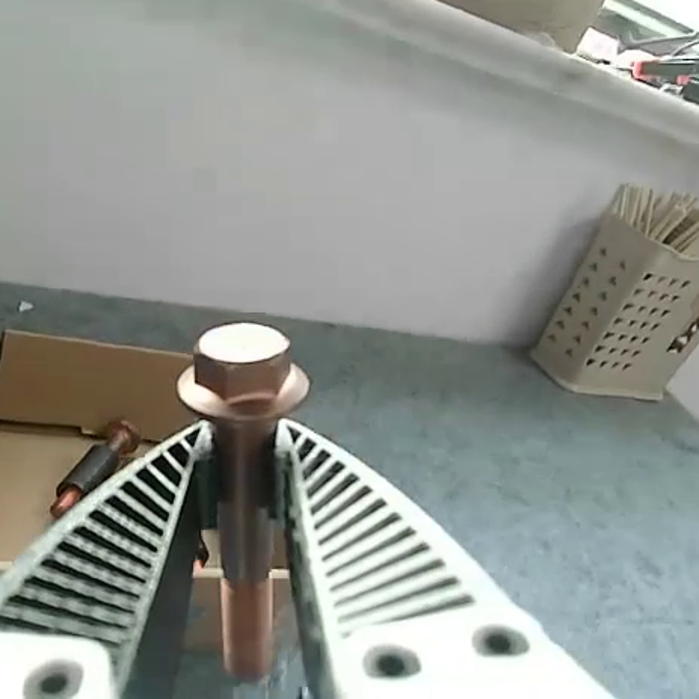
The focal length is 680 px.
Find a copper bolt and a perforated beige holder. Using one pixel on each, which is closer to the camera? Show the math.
Copper bolt: pixel (242, 471), depth ≈ 11.9 cm
Perforated beige holder: pixel (639, 302), depth ≈ 61.9 cm
Depths: 11.9 < 61.9
Answer: copper bolt
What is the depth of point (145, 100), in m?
0.457
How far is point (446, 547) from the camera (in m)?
0.092
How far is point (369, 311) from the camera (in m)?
0.621
